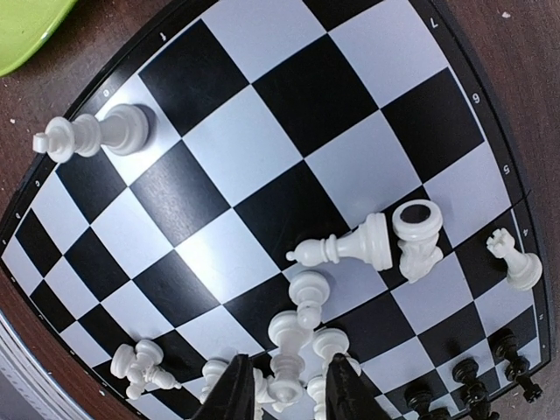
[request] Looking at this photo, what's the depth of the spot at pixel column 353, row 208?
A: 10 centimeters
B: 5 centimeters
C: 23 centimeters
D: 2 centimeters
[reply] A
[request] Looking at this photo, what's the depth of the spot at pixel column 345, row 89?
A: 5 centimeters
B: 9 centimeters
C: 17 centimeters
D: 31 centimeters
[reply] B
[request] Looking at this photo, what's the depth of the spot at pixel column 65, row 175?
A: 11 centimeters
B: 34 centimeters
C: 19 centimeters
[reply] A
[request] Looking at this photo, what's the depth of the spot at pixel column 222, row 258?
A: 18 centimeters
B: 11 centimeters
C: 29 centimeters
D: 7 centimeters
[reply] B
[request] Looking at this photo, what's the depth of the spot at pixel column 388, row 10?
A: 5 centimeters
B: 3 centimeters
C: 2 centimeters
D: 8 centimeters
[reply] D
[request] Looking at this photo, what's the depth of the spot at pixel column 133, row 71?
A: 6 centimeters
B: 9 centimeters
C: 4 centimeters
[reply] B
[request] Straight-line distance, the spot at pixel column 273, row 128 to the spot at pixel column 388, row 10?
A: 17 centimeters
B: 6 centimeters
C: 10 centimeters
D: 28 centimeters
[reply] B
